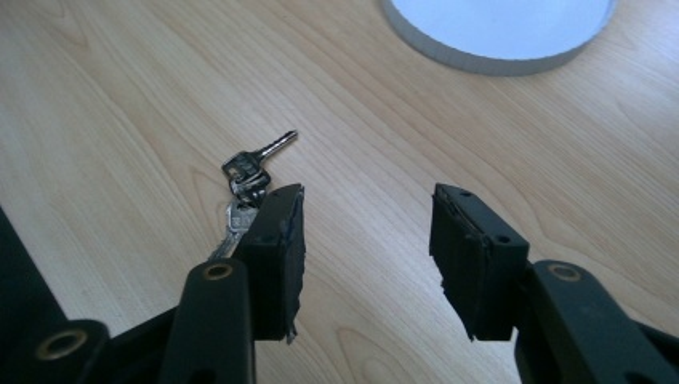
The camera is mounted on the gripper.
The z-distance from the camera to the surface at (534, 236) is 197mm.
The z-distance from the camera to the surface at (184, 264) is 195mm.
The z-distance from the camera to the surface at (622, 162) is 212mm.
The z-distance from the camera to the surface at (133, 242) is 200mm.
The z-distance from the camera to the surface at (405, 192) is 208mm.
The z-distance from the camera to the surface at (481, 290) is 73mm.
